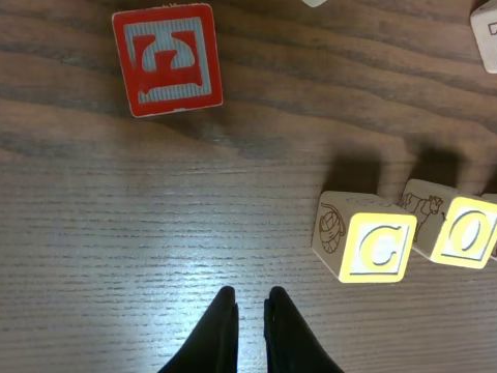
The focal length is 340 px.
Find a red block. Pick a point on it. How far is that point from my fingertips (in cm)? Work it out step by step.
Where the fingertips would meet: pixel (245, 305), depth ≈ 9.5 cm
Red block: pixel (165, 35), depth ≈ 9.9 cm
Ahead = object depth − fingertip depth = 9.9 − 9.5 = 0.4 cm
Right of the fingertips ≈ -2.4 cm
Down from the fingertips ≈ -7.8 cm
Straight-line distance = √(ahead² + right² + down²) = √(0.4² + (-2.4)² + (-7.8)²) = 8.2 cm
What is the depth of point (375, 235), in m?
0.131
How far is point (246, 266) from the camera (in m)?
0.158
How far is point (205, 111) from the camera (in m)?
0.136
